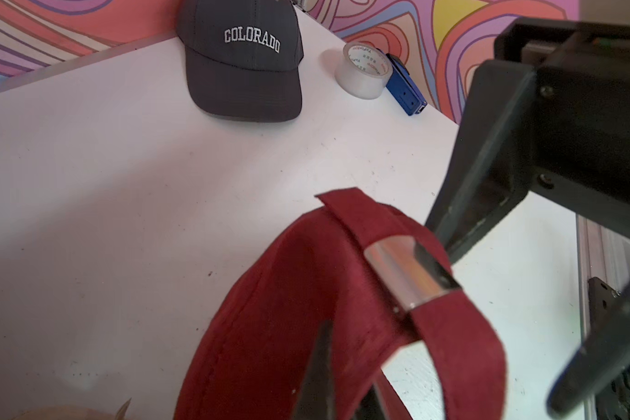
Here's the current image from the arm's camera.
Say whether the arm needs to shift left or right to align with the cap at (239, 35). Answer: It's left for the cap at (239, 35).
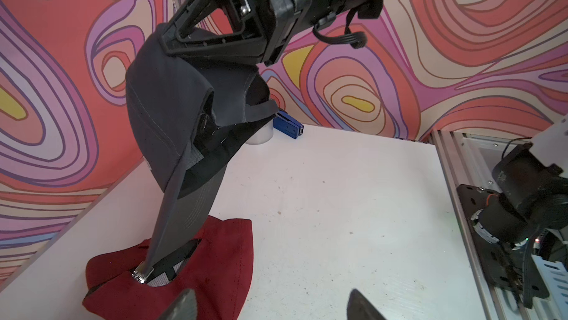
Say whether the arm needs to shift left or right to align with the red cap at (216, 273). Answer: It's left for the red cap at (216, 273).
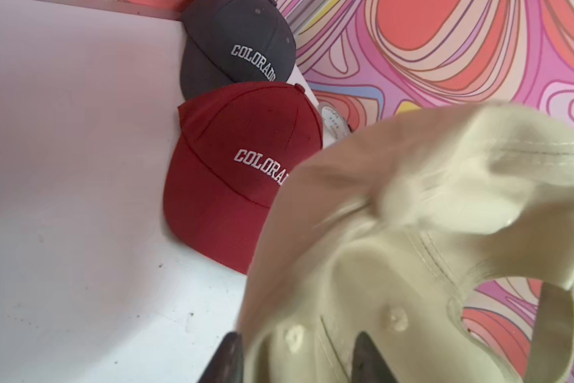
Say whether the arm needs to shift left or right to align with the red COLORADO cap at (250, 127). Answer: It's left for the red COLORADO cap at (250, 127).
